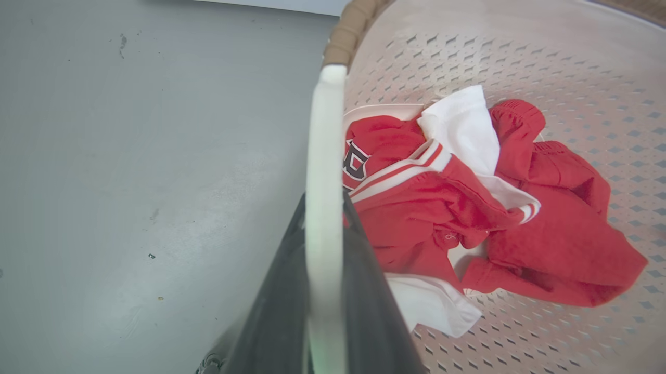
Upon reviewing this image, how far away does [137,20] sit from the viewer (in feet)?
1.44

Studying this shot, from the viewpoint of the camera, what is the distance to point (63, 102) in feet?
1.37

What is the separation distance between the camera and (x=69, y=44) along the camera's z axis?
42.3 cm

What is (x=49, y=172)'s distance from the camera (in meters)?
0.41

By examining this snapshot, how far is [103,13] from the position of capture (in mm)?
433

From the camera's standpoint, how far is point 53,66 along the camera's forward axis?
0.42 meters
